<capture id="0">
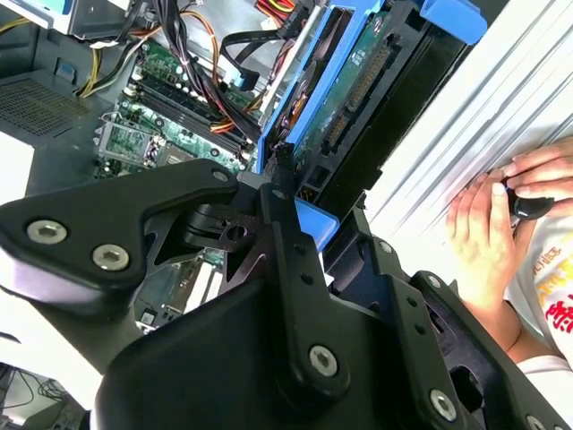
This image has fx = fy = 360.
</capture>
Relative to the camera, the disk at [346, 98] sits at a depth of 11.5 cm.
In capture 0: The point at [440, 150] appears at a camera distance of 45.0 cm.
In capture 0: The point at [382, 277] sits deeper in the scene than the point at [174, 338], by 4.2 cm.
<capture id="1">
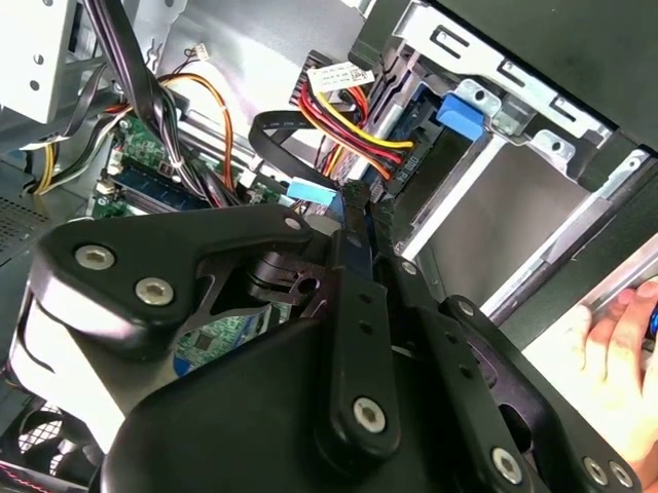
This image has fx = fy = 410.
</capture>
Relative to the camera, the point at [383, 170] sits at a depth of 15.8 cm.
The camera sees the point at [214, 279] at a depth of 9.5 cm.
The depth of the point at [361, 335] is 7.9 cm.
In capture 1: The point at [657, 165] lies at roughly 13.9 cm from the camera.
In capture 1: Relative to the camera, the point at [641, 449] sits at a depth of 38.7 cm.
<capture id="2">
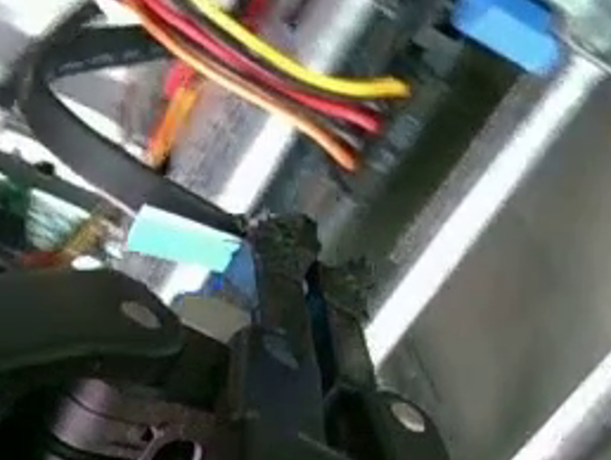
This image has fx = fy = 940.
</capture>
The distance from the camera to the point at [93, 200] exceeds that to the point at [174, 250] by 17.4 cm.
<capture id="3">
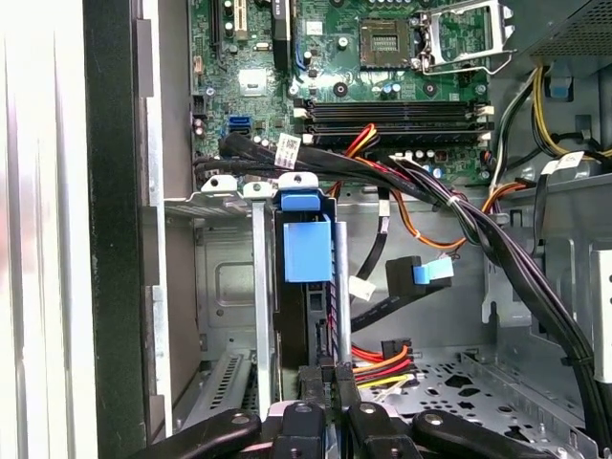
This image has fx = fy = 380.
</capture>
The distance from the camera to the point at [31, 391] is 31.2 cm.
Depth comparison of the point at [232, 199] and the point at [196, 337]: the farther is the point at [196, 337].
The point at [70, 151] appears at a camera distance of 31.1 cm.
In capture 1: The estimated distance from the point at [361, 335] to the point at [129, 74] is 16.5 cm.
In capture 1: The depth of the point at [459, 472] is 6.5 cm.
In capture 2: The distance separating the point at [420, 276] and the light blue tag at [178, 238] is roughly 5.7 cm.
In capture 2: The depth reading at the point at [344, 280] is 15.4 cm.
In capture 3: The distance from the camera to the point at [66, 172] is 31.1 cm.
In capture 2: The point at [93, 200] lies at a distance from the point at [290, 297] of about 20.0 cm.
